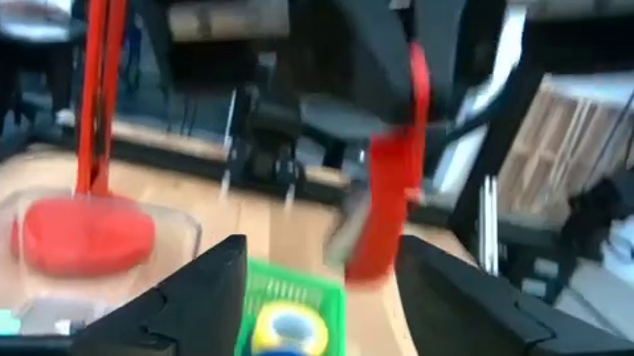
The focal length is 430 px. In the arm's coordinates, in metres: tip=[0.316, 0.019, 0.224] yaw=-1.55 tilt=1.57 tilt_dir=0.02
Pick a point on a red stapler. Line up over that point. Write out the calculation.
Red stapler: pixel (388, 195)
Where the gripper would land: below the image
Gap right in the image ≈ 0.014 m
Gap up in the image ≈ 0.008 m
Image right, in the arm's axes = (cos(yaw), sin(yaw)) = (cos(-1.55), sin(-1.55)) = (0.021, -1.000)
Image up, in the arm's axes = (-sin(yaw), cos(yaw)) = (1.000, 0.021)
Move = gap right × image right + gap up × image up = 0.014 × (0.021, -1.000) + 0.008 × (1.000, 0.021) = (0.008, -0.014) m
Goal = tip + move = (0.316, 0.019) + (0.008, -0.014) = (0.324, 0.005) m
Distance to move = √(0.008² + (-0.014)²) = 0.016 m
Lined up to begin with (within 0.02 m)? 0.016 < 0.02, so yes
